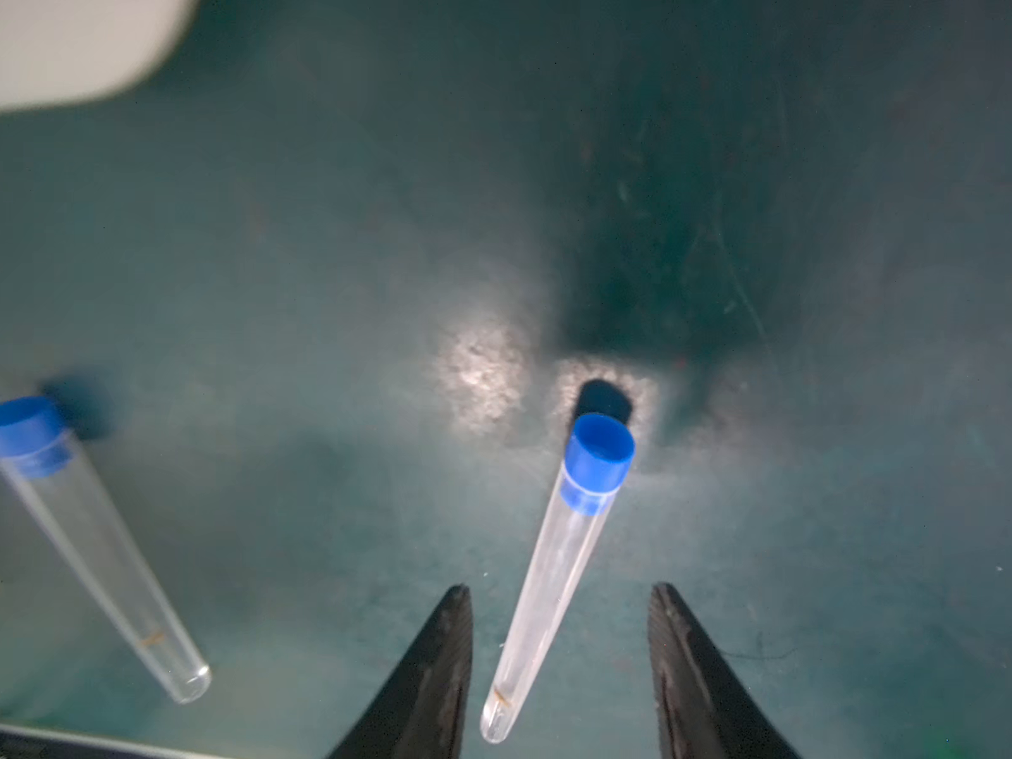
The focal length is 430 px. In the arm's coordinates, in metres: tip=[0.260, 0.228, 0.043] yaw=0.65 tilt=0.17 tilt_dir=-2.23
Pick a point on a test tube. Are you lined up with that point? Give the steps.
Test tube: at (600, 449)
Where the gripper would land: (571, 510)
Offset right in the image ≈ 0.007 m
Offset up in the image ≈ 0.025 m
Image right, in the arm's axes = (cos(yaw), sin(yaw)) = (cos(0.65), sin(0.65)) = (0.796, 0.605)
Image up, in the arm's axes = (-sin(yaw), cos(yaw)) = (-0.605, 0.796)
Move = offset right × image right + offset up × image up = 0.007 × (0.796, 0.605) + 0.025 × (-0.605, 0.796) = (-0.010, 0.024) m
Target = tip + move = (0.260, 0.228) + (-0.010, 0.024) = (0.250, 0.252) m
Length of the move = √((-0.010)² + 0.024²) = 0.026 m
Lined up (within 0.02 m)? 0.026 ≥ 0.02, so no
